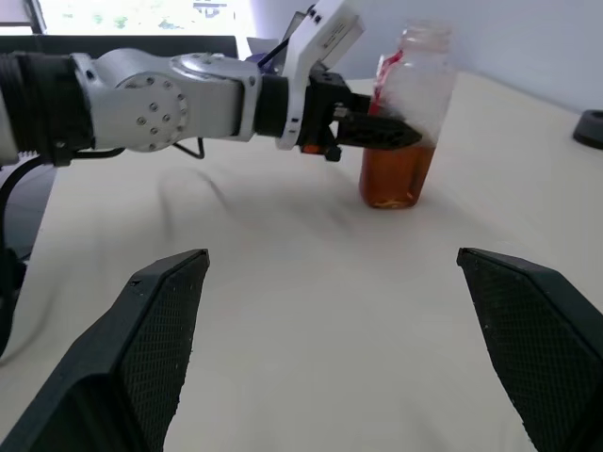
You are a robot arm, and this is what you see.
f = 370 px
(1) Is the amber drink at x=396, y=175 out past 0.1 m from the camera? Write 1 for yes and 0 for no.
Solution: 1
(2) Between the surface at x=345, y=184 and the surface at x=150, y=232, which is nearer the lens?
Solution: surface at x=150, y=232
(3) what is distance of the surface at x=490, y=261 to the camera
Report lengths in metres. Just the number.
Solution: 0.089
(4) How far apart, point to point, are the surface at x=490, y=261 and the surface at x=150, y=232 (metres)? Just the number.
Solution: 0.285
